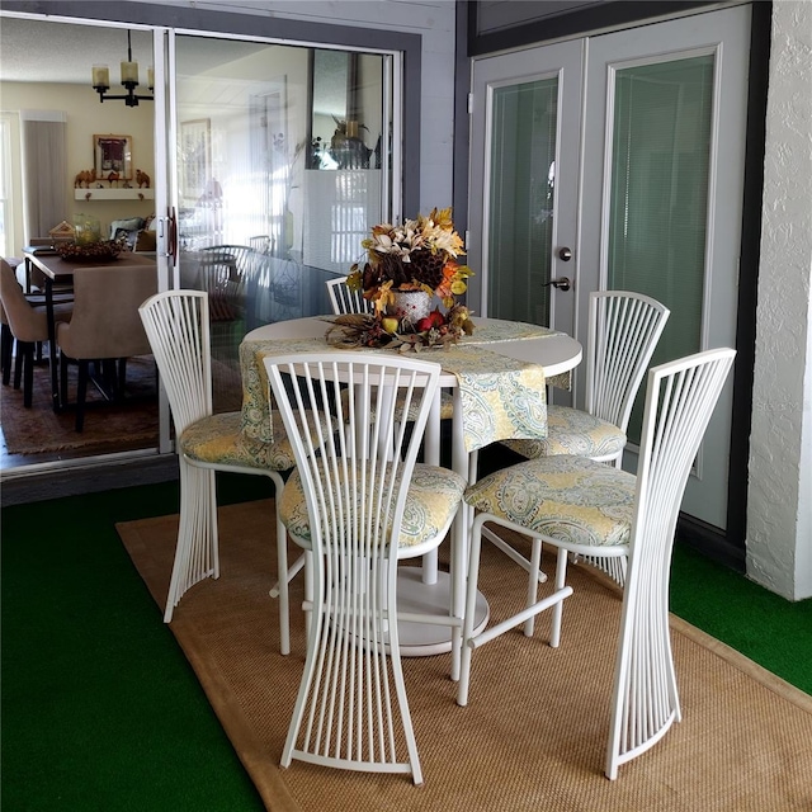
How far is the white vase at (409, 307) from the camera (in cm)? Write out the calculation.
Edge pixels: (391, 306), (431, 305)
True span ≈ 11.9 cm
Span in the image = sqrt((431 - 391)^2 + (306 - 305)^2) = 40 px
Focal length ≈ 950 px
Distance from the camera = focal length * true span / span in the image = 950 * 11.9 / 40 = 282.6 cm
